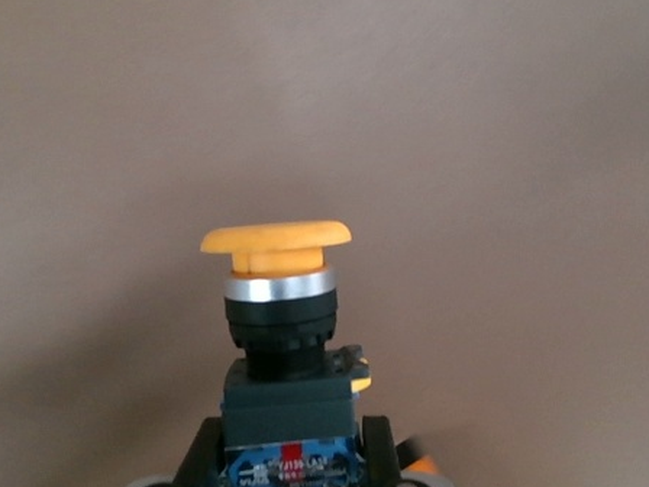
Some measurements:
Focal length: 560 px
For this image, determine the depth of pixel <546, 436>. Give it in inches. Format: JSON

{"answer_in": 17.8}

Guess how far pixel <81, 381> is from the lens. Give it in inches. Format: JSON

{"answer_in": 16.1}

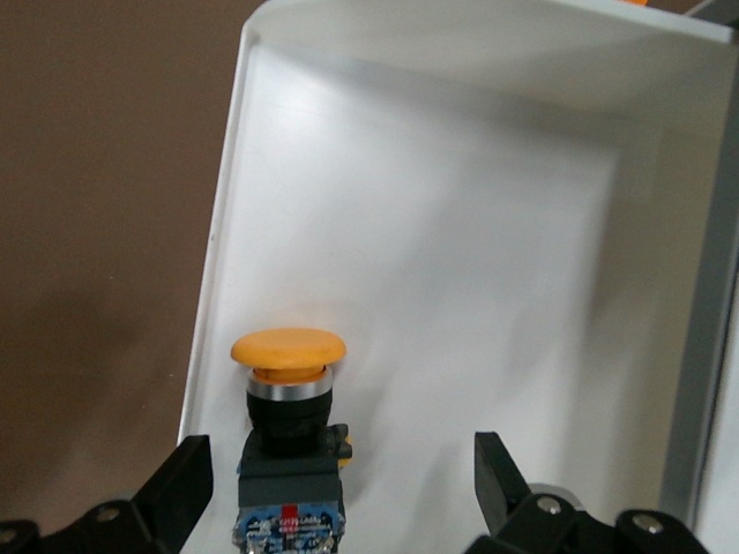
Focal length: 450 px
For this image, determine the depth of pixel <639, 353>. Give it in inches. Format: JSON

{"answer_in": 8.5}

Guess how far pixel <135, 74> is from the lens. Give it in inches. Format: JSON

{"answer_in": 14.1}

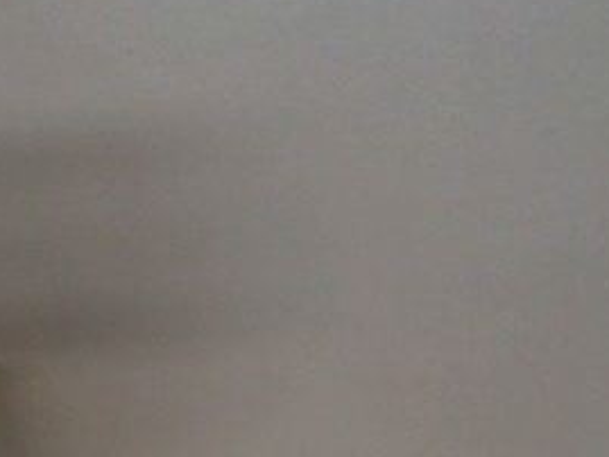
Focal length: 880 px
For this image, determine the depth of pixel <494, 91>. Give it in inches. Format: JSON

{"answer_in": 21.2}

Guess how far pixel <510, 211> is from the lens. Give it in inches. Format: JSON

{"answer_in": 22.0}

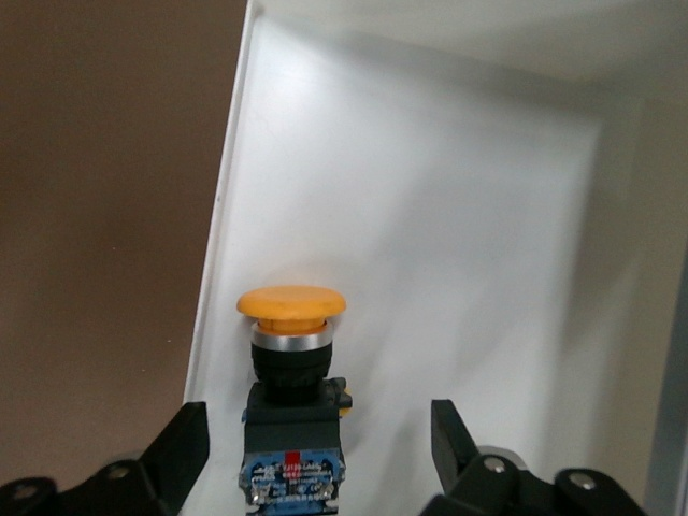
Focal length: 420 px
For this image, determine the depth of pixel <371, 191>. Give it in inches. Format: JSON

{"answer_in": 7.9}

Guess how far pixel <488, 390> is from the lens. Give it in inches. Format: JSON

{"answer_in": 8.3}

